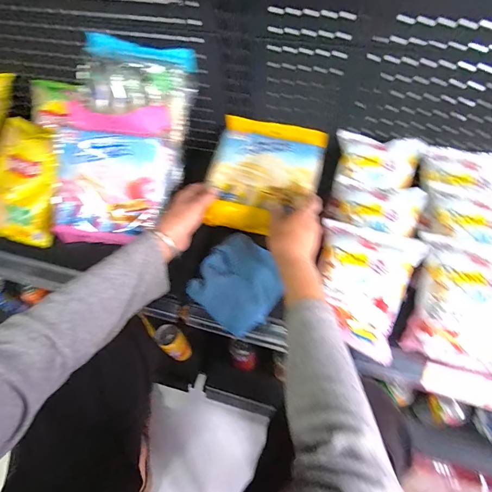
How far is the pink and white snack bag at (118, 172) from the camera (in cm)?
54.3
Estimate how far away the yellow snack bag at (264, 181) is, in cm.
57.1
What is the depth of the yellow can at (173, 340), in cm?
72.6
